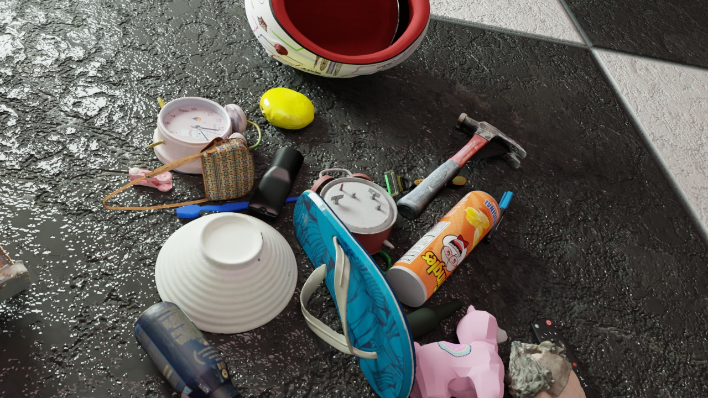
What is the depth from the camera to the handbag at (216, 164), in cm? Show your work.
Edges: (102, 200), (254, 177)
Actual span across the view ≈ 20.3 cm
Span in the image = √((254 − 102)² + (200 − 177)²) = 154 px
Focal length ≈ 510 px
Distance from the camera = focal length × actual span / span in the image = 510 × 20.3 / 154 = 67.2 cm
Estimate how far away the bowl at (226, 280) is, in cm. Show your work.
Edges: (154, 272), (297, 272)
Actual span across the view ≈ 17.6 cm
Span in the image = 297 − 154 = 143 px
Distance from the camera = focal length × actual span / span in the image = 510 × 17.6 / 143 = 62.8 cm
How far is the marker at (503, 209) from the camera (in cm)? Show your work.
Edges: (510, 191), (485, 242)
Actual span across the view ≈ 9.2 cm
Span in the image = √((510 − 485)² + (242 − 191)²) = 57 px
Distance from the camera = focal length × actual span / span in the image = 510 × 9.2 / 57 = 82.3 cm
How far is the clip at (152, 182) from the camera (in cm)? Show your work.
Edges: (129, 176), (171, 182)
Actual span across the view ≈ 5.9 cm
Span in the image = √((171 − 129)² + (182 − 176)²) = 42 px
Distance from the camera = focal length × actual span / span in the image = 510 × 5.9 / 42 = 71.6 cm
